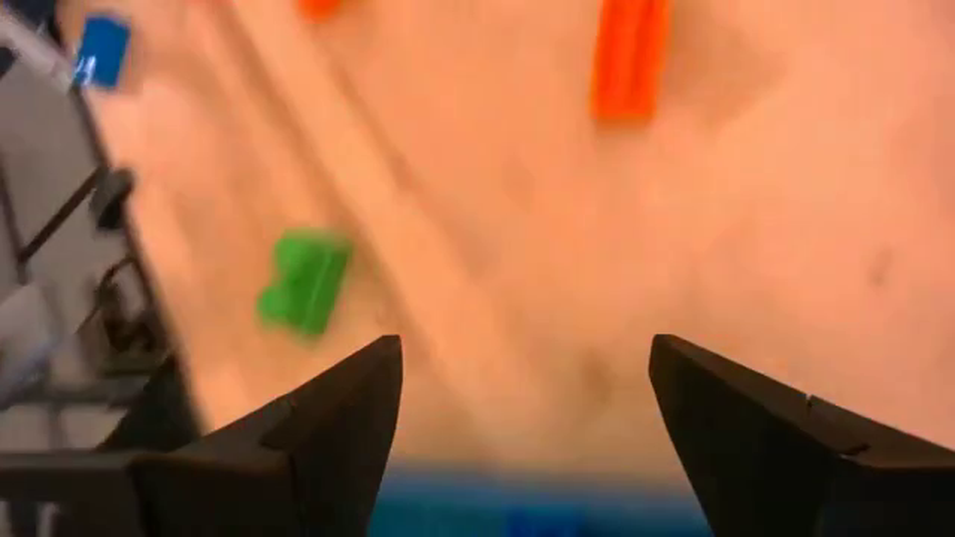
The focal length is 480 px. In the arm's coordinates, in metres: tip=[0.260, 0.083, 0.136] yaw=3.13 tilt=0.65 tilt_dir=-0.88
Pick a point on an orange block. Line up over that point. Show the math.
Orange block: at (612, 99)
Where the gripper would land: (629, 341)
Offset right in the picture ≈ -0.002 m
Offset up in the picture ≈ 0.121 m
Picture right, in the arm's axes = (cos(yaw), sin(yaw)) = (cos(3.13), sin(3.13)) = (-1.000, 0.012)
Picture up, in the arm's axes = (-sin(yaw), cos(yaw)) = (-0.012, -1.000)
Move = offset right × picture right + offset up × picture up = -0.002 × (-1.000, 0.012) + 0.121 × (-0.012, -1.000) = (0.001, -0.121) m
Goal = tip + move = (0.260, 0.083) + (0.001, -0.121) = (0.261, -0.038) m
Length of the move = √(0.001² + (-0.121)²) = 0.121 m
Lined up to begin with (within 0.02 m)? 0.121 ≥ 0.02, so no
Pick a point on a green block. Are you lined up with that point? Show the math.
Green block: at (314, 252)
Where the gripper would land: (629, 341)
Offset right in the picture ≈ -0.184 m
Offset up in the picture ≈ 0.052 m
Picture right, in the arm's axes = (cos(yaw), sin(yaw)) = (cos(3.13), sin(3.13)) = (-1.000, 0.012)
Picture up, in the arm's axes = (-sin(yaw), cos(yaw)) = (-0.012, -1.000)
Move = offset right × picture right + offset up × picture up = -0.184 × (-1.000, 0.012) + 0.052 × (-0.012, -1.000) = (0.183, -0.054) m
Goal = tip + move = (0.260, 0.083) + (0.183, -0.054) = (0.443, 0.029) m
Length of the move = √(0.183² + (-0.054)²) = 0.191 m
Lined up (within 0.02 m)? 0.191 ≥ 0.02, so no
